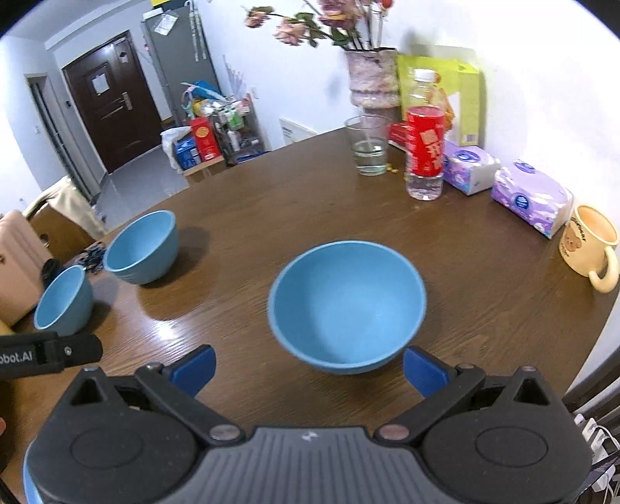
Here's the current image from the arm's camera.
Is the surface at (331, 330) in excess of 20 cm from the lens? Yes or no?
Yes
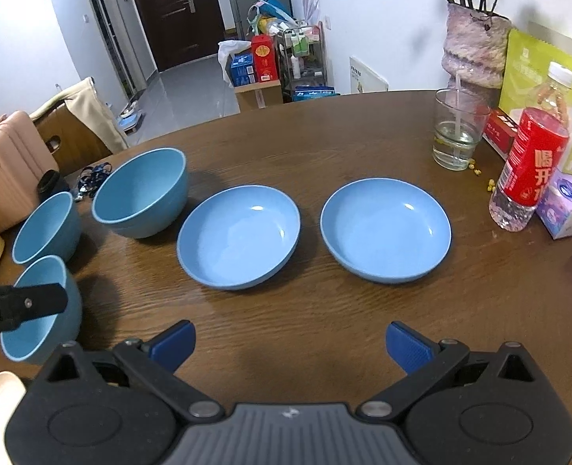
Is the surface at (496, 143) in excess of 80 cm from the lens? Yes or no?
No
